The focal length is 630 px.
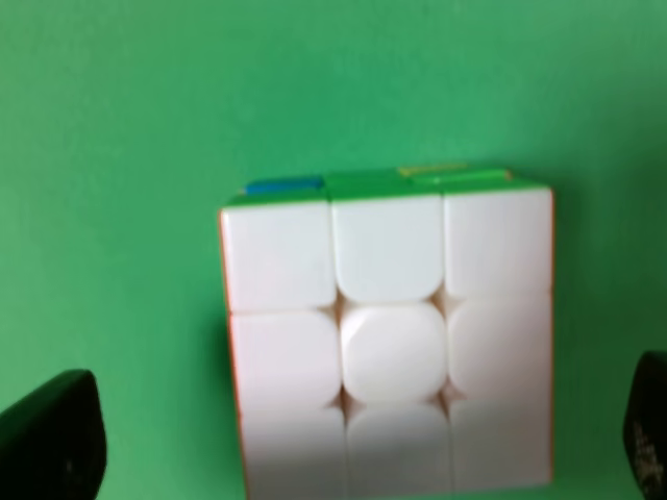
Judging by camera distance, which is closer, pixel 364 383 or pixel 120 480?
pixel 364 383

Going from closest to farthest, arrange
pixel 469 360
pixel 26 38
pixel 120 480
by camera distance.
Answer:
1. pixel 469 360
2. pixel 26 38
3. pixel 120 480

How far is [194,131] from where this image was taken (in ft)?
0.540

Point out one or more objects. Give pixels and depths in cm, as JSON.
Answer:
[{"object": "cube", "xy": [391, 333], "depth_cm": 12.1}]

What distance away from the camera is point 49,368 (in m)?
0.174

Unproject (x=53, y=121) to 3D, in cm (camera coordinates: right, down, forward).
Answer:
(-7.1, -3.2, 16.3)

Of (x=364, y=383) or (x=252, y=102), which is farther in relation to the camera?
(x=252, y=102)

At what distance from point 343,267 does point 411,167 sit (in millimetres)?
57

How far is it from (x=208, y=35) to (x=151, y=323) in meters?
0.077

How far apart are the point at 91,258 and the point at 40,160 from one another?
1.10 inches

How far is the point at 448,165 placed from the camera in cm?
16.3

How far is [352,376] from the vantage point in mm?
122

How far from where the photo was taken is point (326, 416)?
4.85 inches

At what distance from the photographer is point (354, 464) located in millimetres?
124

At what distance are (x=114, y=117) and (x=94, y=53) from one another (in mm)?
16

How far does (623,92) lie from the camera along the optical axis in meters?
0.167

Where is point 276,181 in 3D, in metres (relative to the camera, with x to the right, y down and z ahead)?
(-0.014, -0.016, 0.155)

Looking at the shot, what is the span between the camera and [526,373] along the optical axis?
0.400 feet
